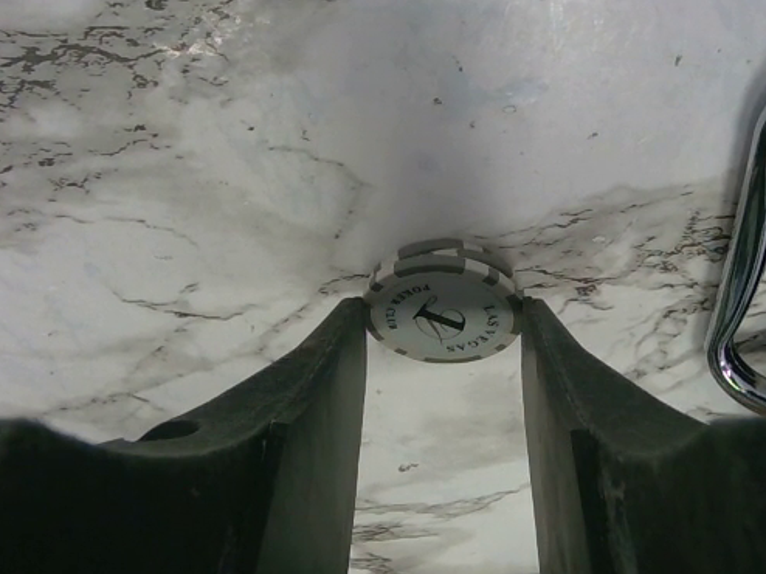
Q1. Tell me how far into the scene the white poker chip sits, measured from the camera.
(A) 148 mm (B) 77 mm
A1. A

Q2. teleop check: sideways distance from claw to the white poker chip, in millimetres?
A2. 1 mm left

